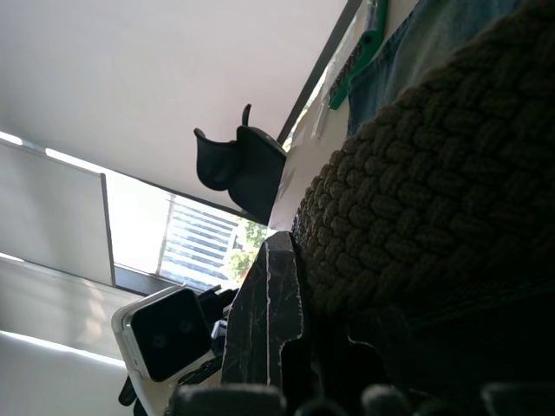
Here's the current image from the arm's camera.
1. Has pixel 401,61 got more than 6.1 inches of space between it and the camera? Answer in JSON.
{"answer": true}
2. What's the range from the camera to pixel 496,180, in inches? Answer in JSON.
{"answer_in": 2.4}
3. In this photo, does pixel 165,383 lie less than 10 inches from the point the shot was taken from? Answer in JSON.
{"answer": true}
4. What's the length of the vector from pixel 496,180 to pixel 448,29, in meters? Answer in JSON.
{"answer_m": 0.264}
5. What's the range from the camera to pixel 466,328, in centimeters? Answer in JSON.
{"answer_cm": 7.3}
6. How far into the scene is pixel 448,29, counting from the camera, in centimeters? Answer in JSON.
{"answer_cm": 26.6}
